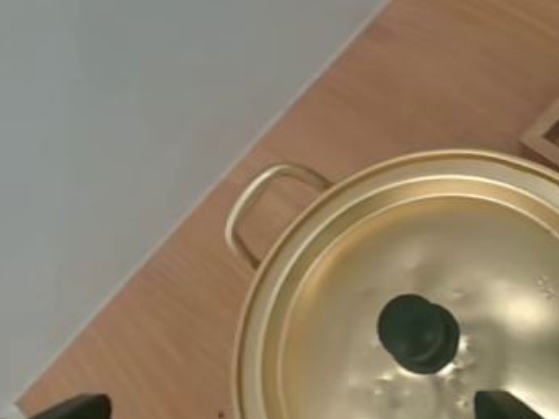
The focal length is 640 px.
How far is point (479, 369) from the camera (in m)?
0.236
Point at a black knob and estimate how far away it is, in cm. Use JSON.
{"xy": [419, 333], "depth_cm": 22.3}
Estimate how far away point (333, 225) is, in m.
0.284
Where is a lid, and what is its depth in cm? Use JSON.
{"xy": [532, 302], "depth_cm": 24.0}
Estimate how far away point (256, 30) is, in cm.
35.7
